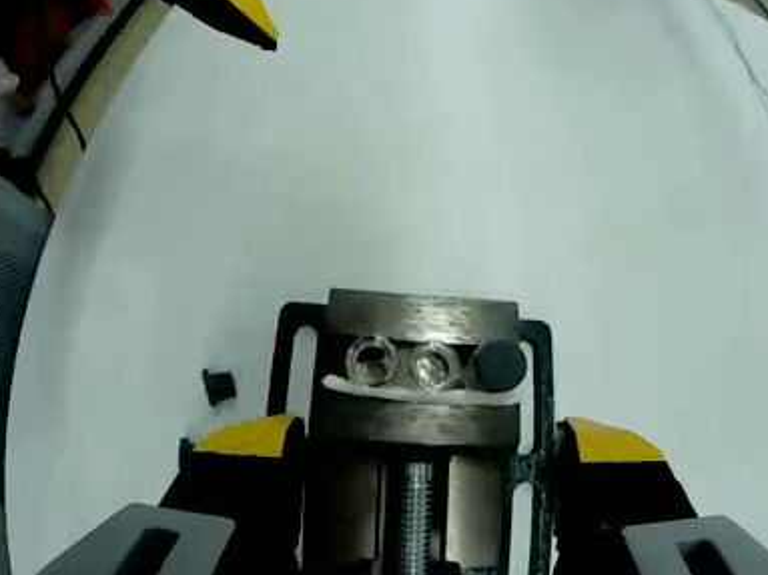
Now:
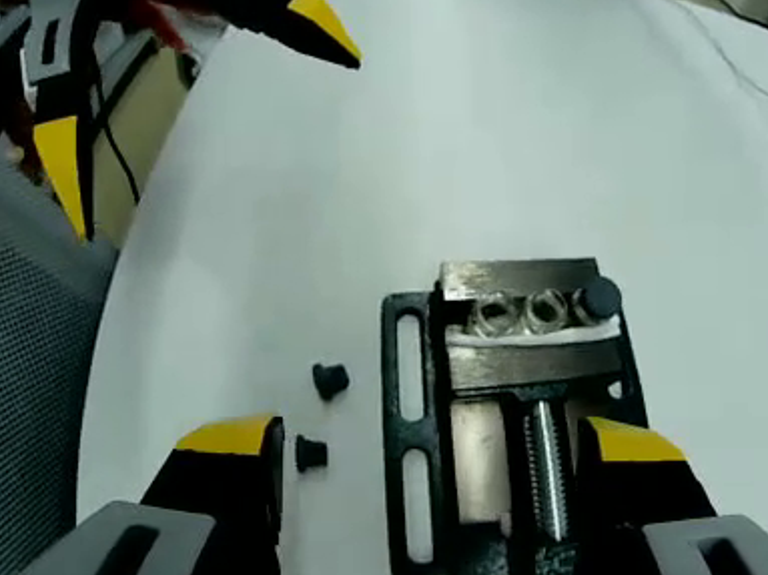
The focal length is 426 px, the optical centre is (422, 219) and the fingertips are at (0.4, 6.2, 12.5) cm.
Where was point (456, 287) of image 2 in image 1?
[339, 320]
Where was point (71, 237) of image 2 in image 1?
[9, 207]
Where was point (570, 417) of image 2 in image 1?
[453, 479]
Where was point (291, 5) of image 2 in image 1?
out of view
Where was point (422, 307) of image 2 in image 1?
[320, 324]
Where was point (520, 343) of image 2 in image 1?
[398, 397]
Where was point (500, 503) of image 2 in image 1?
[365, 550]
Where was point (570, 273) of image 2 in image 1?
[480, 318]
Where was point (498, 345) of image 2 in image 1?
[372, 396]
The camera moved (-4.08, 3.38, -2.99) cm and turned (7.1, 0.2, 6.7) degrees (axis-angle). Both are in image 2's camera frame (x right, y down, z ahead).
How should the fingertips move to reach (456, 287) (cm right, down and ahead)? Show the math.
In image 1: (339, 320)
Lens distortion: small
Without the rotation = (339, 320) rotated by (-7.1, -0.2, -6.7) degrees = (350, 387)
Shift in x = 350 - 456 = -106 px
Pixels from centre = 350 - 422 = -72 px
Depth = (focal length · move right - pixels from centre · move ahead) / shift = (426 · (-4.08) - (-72) · (-2.99)) / (-106) = (-1738.08 - 215.28) / (-106) = -1953.36 / (-106) = 18.4 cm
Right of the camera = (x - centre x) · depth / focal length = (456 - 422) · 18.4 / 426 = 1.5 cm
Down from the camera = (y - centre y) · depth / focal length = (287 - 219) · 18.4 / 426 = 2.9 cm
From the fingertips = (right, down, depth) - fingertips = (1.5, 2.9, 18.4) - (0.4, 6.2, 12.5) = (1.1, -3.3, 5.9) cm
If I closed now, would that point be between the fingertips? no
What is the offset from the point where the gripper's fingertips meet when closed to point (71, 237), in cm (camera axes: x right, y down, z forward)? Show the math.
In image 1: (9, 207)
Lens distortion: too large to triangulate
Depth ≈ 20.7 cm
Right of the camera ≈ -22.9 cm
Down from the camera ≈ 1.1 cm
From the fingertips = (right, down, depth) - fingertips = (-22.9, 1.1, 20.7) - (0.4, 6.2, 12.5) = (-23.3, -5.1, 8.2) cm
If I closed now, would that point be between the fingertips? no
